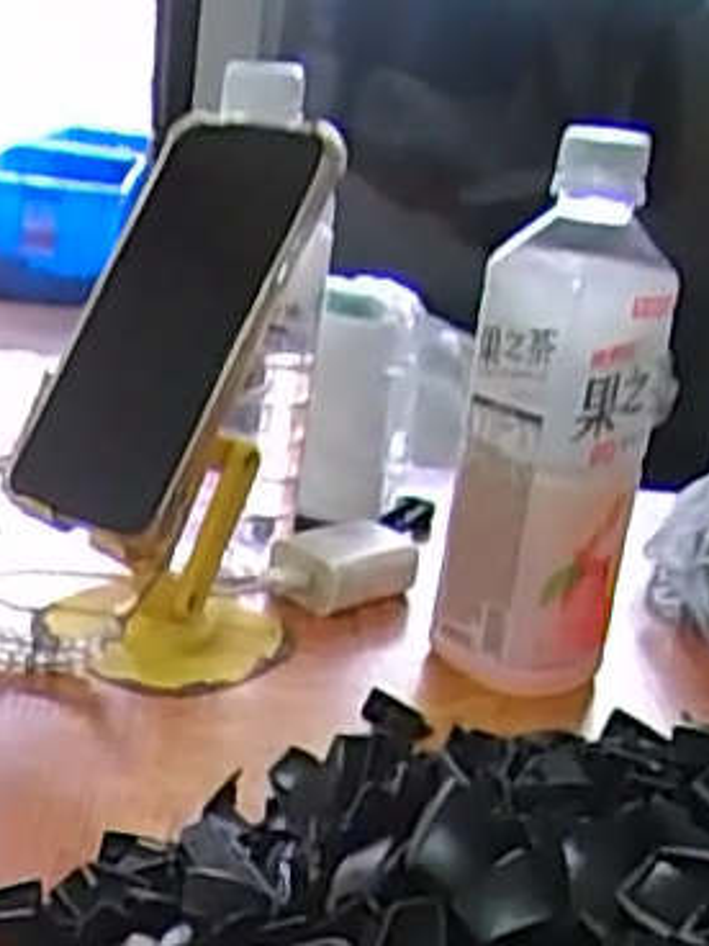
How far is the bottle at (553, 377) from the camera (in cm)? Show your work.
Endpoints: (610, 124), (518, 697)
Physical size ≈ 21.6 cm
Apparent size = √((610 − 518)² + (697 − 124)²) = 580 px
Focal length ≈ 1440 px
Depth = focal length × physical size / apparent size = 1440 × 21.6 / 580 = 53.6 cm
